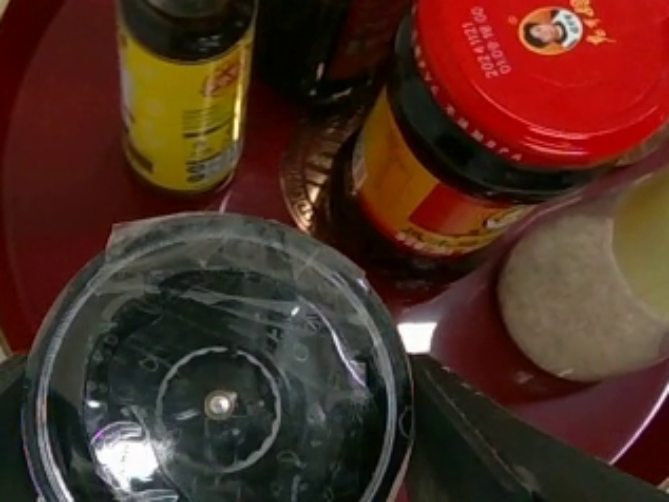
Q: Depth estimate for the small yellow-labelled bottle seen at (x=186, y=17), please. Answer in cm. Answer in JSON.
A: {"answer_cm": 20.4}
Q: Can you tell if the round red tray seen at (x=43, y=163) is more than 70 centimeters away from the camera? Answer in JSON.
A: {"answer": false}
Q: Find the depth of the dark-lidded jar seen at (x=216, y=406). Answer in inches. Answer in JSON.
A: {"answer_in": 5.0}
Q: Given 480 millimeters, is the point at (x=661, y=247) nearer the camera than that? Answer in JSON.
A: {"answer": true}
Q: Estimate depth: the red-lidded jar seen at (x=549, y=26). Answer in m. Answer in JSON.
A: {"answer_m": 0.197}
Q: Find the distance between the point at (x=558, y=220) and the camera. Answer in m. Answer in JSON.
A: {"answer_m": 0.289}
